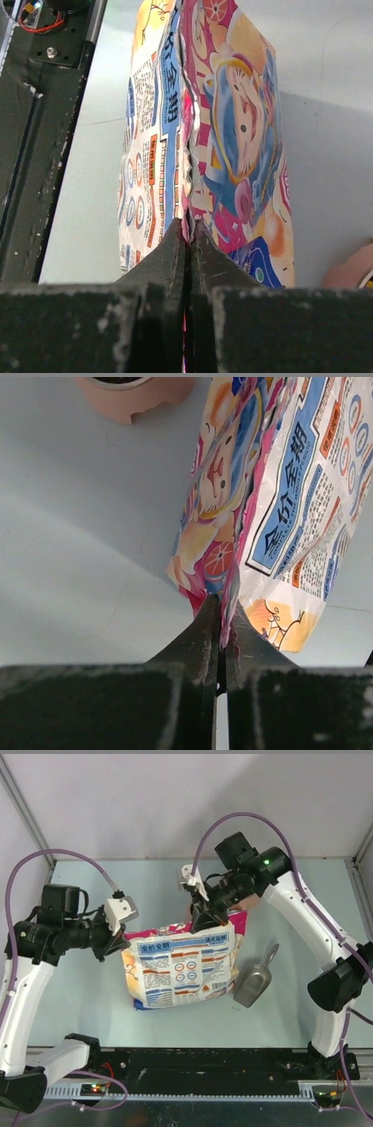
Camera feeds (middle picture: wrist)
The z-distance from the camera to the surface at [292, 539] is 16.9 centimeters.
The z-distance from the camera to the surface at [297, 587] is 21.0 centimeters.
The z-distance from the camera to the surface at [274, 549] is 15.4 centimeters.
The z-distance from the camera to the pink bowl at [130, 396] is 40.1 centimeters.
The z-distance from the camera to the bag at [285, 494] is 15.1 centimeters.
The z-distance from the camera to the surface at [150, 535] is 43.2 centimeters.
